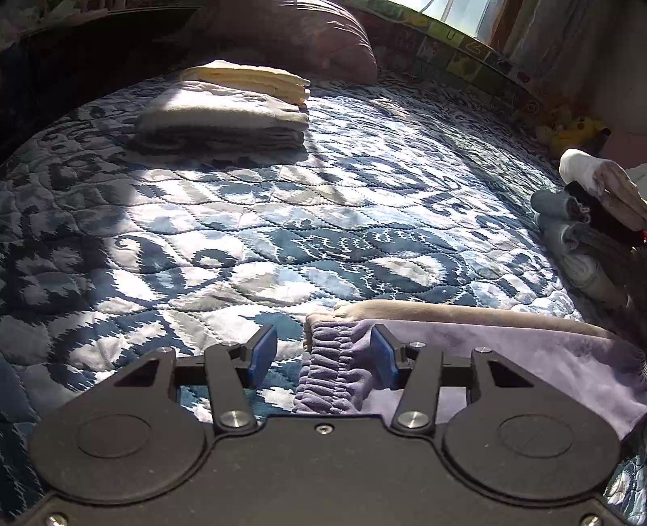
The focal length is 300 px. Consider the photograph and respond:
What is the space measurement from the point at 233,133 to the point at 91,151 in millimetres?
204

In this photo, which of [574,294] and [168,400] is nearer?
[168,400]

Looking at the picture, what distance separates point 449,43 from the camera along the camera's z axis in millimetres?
1154

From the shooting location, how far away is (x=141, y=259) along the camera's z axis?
0.696ft

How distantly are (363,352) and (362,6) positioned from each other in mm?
1582

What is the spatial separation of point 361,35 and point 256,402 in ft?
3.90

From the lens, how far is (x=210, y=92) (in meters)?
0.41

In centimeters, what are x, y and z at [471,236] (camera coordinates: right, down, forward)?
(19.7, -3.3, 37.2)

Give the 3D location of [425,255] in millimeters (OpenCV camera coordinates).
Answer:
(109, -6, 314)

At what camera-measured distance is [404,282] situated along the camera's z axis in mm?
274

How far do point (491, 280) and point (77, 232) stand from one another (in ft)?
1.44

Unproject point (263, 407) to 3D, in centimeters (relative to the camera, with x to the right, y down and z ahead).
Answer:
(-3.7, 8.7, 16.2)

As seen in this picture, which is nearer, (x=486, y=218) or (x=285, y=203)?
(x=285, y=203)

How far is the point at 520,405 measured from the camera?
0.06 metres

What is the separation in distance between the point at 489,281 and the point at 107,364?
372mm

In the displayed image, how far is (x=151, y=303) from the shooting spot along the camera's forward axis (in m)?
0.19

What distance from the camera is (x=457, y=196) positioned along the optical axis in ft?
1.48

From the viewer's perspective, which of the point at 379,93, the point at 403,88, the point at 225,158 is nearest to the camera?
the point at 225,158

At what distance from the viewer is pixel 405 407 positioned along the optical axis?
0.07m

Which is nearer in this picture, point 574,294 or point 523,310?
point 523,310

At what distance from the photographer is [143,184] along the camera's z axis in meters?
0.28

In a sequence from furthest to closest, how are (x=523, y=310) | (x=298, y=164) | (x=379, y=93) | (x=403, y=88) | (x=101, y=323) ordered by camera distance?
(x=403, y=88)
(x=379, y=93)
(x=298, y=164)
(x=523, y=310)
(x=101, y=323)

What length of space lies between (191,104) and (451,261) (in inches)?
15.16
